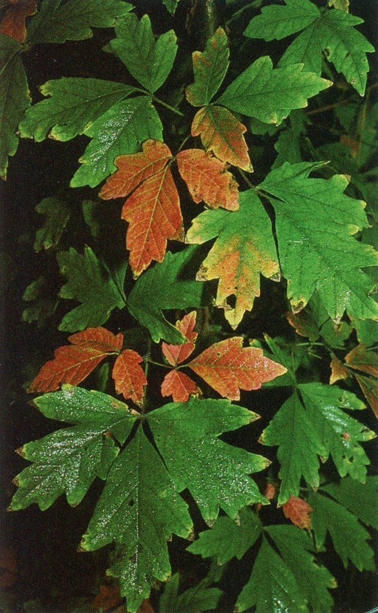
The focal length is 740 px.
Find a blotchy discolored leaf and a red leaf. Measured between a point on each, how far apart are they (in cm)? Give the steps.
Blotchy discolored leaf: pixel (237, 253), depth ~ 25.8 cm
Red leaf: pixel (147, 203), depth ~ 25.4 cm
Offset in the image plane ~ 3.6 cm
Depth offset = 25.8 - 25.4 = 0.4 cm
Straight-line distance = sqrt(offset in the image plane**2 + depth offset**2) = sqrt(3.6**2 + 0.4**2) = 3.6 cm
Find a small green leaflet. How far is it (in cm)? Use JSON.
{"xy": [71, 448], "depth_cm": 27.7}
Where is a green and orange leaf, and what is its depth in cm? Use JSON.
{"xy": [222, 135], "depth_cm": 25.9}
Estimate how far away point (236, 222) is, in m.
0.261
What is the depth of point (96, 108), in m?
0.269
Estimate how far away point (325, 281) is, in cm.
25.9
